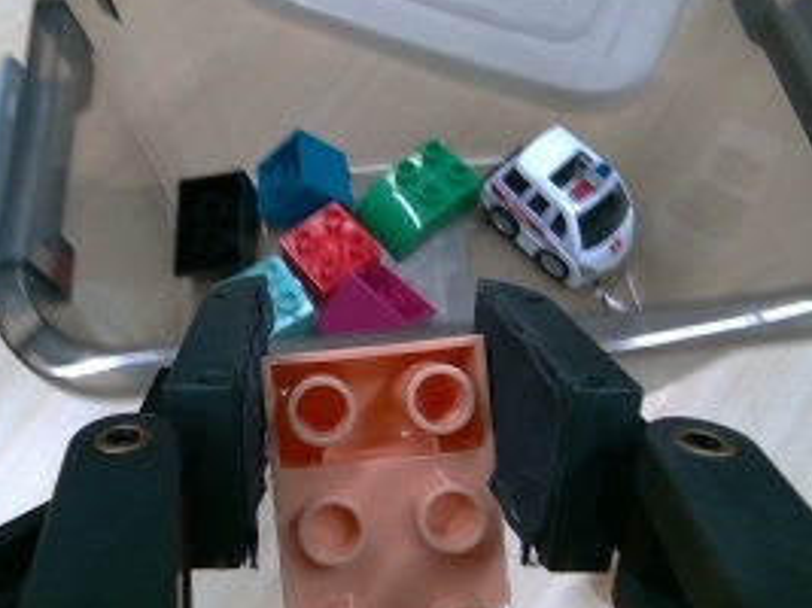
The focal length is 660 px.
Q: Judging by the image, how wide do you think the white toy car is? I need it in cm.
A: 6.4 cm, roughly.
Q: Give the 3D distance separating the salmon-pink studded brick near (387,497) and the white toy car near (561,208). I need it in cm.
A: Somewhere around 20.3 cm.
Q: From the camera's point of view, which is nearer: the salmon-pink studded brick or the white toy car?
A: The salmon-pink studded brick, it seems.
